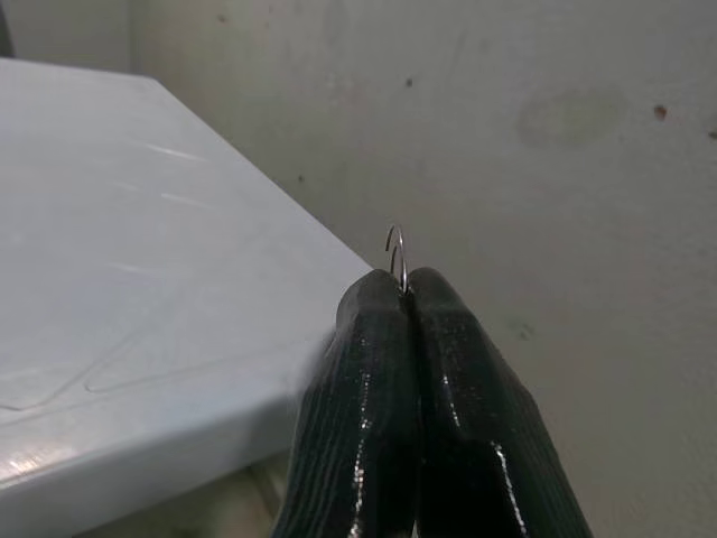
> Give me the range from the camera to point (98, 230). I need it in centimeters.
That's 31.0 cm.
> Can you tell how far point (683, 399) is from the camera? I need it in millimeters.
Roughly 328 mm from the viewpoint.
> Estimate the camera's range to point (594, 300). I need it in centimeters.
About 37.0 cm.
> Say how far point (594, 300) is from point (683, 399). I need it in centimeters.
Best guess: 9.1 cm.
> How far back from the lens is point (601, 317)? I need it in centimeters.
It's roughly 36.8 cm from the lens.
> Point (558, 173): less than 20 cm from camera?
No.
